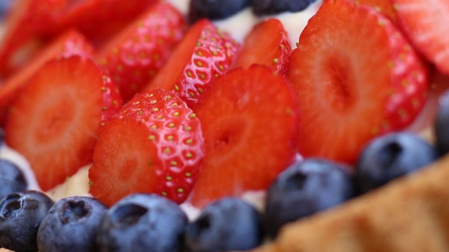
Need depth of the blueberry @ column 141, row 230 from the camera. 21.2cm.
